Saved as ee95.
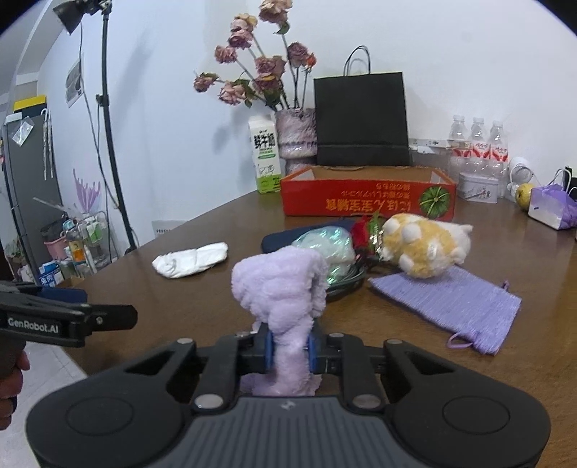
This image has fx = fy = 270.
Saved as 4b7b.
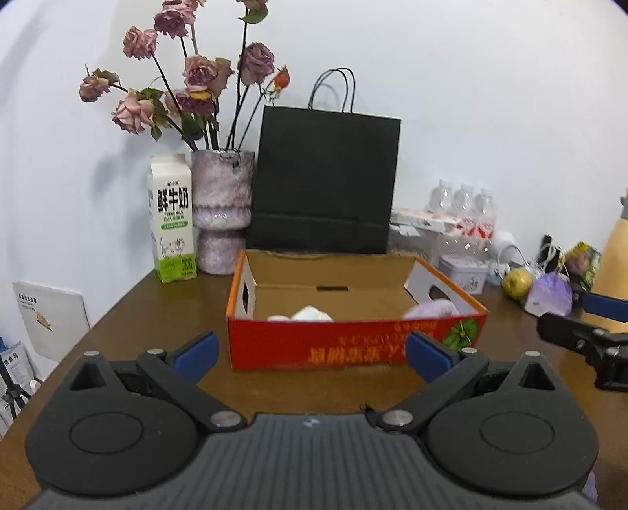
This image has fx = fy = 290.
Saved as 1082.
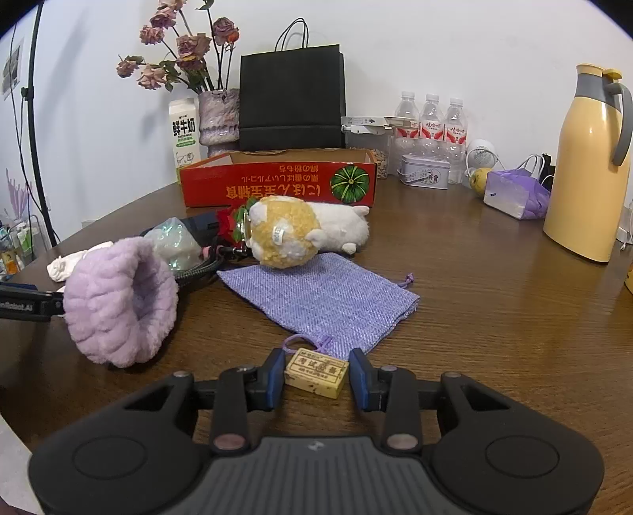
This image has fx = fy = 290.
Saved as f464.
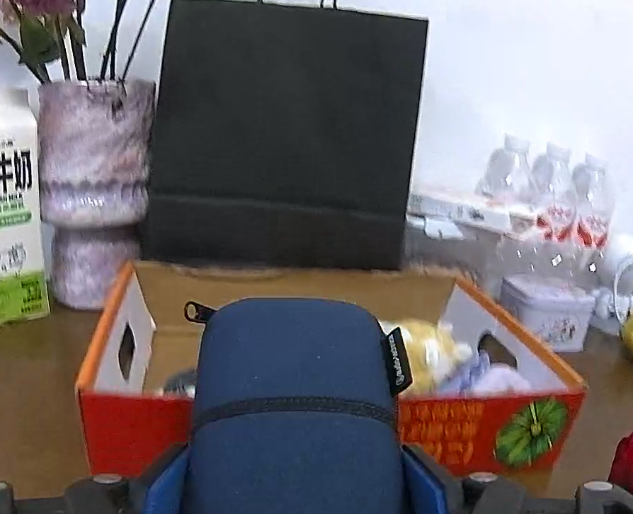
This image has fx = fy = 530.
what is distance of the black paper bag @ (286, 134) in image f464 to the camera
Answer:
50.5cm
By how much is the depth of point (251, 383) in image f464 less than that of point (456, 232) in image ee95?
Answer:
11.8cm
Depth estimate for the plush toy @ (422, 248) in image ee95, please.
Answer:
22.1cm
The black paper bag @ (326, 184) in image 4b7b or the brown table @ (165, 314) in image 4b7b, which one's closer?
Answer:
the brown table
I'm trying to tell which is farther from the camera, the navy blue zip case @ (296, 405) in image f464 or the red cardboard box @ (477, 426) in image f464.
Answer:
the red cardboard box
